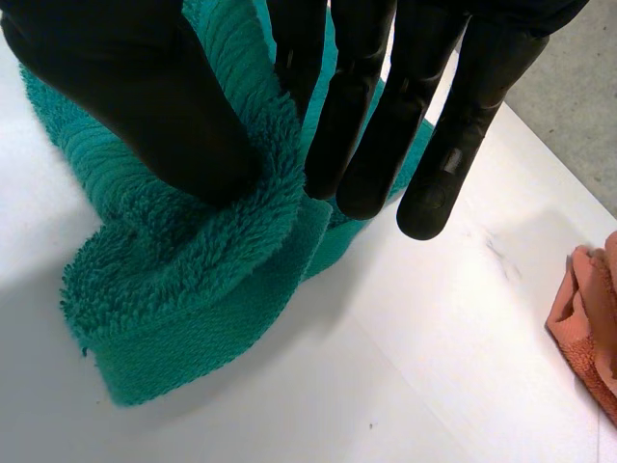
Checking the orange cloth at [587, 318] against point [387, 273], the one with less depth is point [387, 273].
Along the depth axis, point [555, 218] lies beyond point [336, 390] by 25 cm.
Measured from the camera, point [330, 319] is 17 cm away.
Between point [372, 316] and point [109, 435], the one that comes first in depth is point [109, 435].
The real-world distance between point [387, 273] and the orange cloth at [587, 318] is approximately 16 cm.
